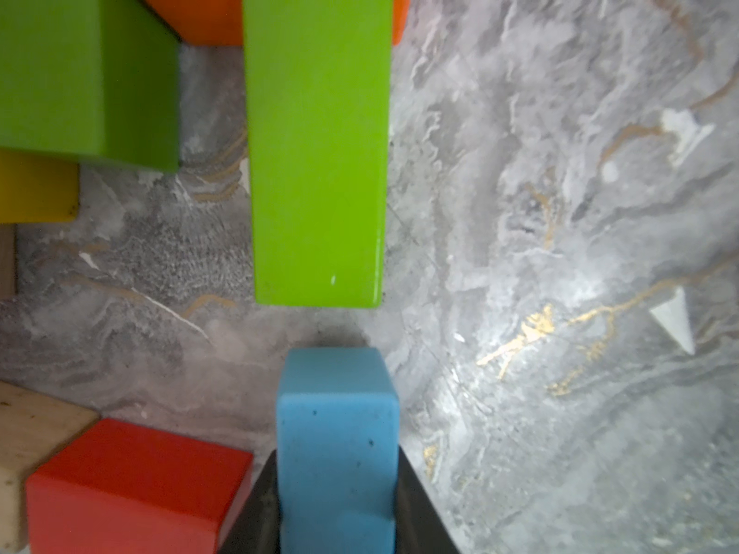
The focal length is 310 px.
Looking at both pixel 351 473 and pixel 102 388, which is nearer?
pixel 351 473

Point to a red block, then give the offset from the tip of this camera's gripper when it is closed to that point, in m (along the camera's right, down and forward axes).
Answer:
[131,488], offset (-0.060, 0.007, -0.010)

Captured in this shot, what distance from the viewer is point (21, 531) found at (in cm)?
8.1

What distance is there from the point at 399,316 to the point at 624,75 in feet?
0.267

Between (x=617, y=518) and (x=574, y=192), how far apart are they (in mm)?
102

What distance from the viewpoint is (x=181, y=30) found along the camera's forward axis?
75 millimetres

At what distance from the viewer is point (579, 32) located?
0.279 feet

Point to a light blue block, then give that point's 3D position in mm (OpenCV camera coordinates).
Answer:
(335, 431), at (-8, 33, 69)

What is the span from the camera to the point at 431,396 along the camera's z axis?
10.1 centimetres

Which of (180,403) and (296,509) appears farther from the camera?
(180,403)

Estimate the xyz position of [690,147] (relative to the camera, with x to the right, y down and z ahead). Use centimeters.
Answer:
(8.2, -3.2, 9.1)

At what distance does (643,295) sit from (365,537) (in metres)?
0.098

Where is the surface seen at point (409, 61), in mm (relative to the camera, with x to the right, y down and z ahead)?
(10, -53, 84)

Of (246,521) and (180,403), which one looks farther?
(180,403)

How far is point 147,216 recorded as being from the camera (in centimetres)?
8.8

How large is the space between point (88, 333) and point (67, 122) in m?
0.069

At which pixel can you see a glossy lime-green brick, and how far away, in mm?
[317,153], 60 mm

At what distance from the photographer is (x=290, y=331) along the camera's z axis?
96 mm

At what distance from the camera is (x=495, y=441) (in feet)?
0.344

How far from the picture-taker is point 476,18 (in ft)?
0.273
